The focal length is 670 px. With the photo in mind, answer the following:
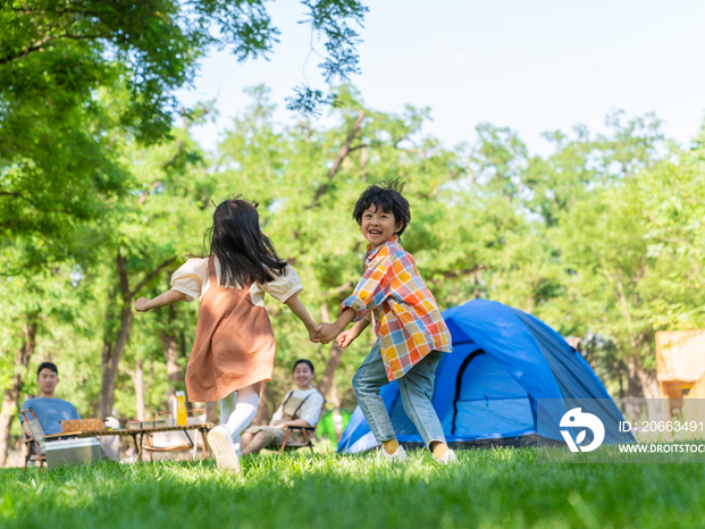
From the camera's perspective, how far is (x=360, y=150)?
2542 cm

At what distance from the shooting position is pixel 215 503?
247cm

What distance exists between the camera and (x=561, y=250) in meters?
29.6

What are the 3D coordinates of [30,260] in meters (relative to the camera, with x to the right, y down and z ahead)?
(-5.90, -0.07, 12.21)

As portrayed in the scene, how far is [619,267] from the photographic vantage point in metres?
26.3

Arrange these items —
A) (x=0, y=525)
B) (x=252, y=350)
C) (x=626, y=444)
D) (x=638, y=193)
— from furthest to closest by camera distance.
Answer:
(x=638, y=193) → (x=626, y=444) → (x=252, y=350) → (x=0, y=525)

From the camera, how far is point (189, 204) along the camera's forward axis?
19381mm

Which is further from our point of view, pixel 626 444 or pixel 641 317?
pixel 641 317

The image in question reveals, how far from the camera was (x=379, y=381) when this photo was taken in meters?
4.58

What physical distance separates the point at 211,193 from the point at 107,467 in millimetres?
18277

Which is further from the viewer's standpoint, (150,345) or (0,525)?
(150,345)

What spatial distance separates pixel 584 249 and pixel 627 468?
25.1 meters

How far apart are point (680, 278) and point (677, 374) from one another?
5792mm

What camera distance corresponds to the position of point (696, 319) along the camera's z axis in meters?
16.3

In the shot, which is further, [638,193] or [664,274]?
[664,274]

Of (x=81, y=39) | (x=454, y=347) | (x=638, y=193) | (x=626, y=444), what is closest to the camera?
(x=626, y=444)

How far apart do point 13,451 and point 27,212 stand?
22324 mm

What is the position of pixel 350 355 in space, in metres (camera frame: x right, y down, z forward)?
(-0.09, 3.59, 26.14)

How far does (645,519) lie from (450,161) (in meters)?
26.6

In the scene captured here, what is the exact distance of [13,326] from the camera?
59.2 feet

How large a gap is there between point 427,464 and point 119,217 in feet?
48.0

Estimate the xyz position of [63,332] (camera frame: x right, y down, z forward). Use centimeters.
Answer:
(-1000, 233, 2305)

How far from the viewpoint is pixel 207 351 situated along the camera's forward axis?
12.6 ft
